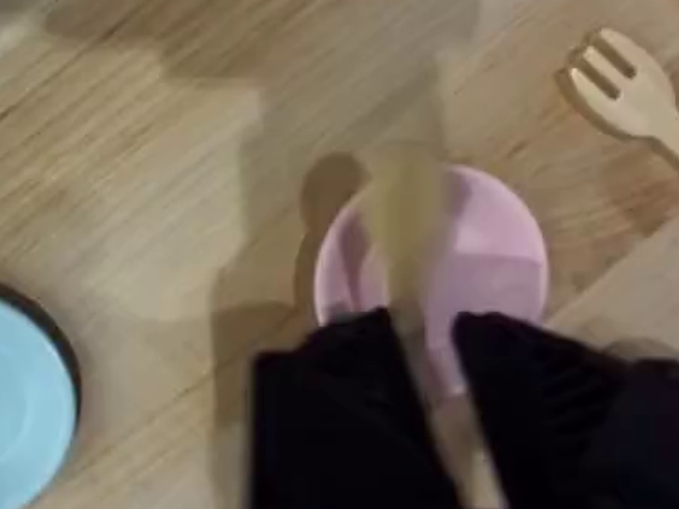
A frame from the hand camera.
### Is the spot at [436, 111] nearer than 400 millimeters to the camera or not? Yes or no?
yes

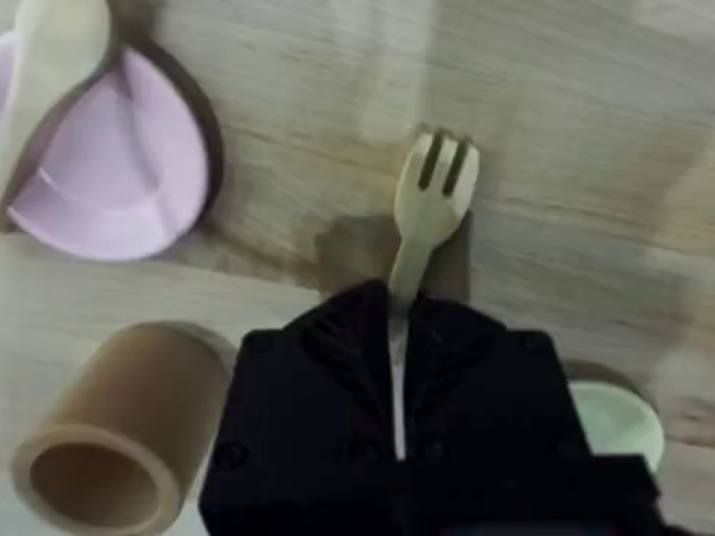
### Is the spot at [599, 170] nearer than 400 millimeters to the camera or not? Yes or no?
yes

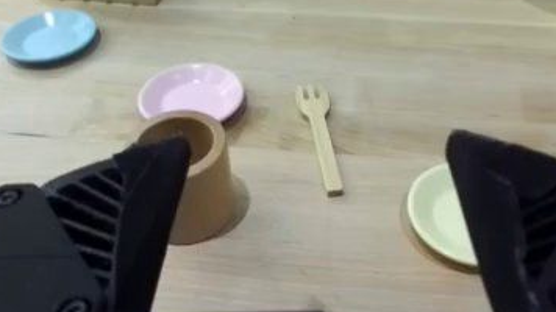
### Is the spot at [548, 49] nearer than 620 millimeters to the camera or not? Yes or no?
yes

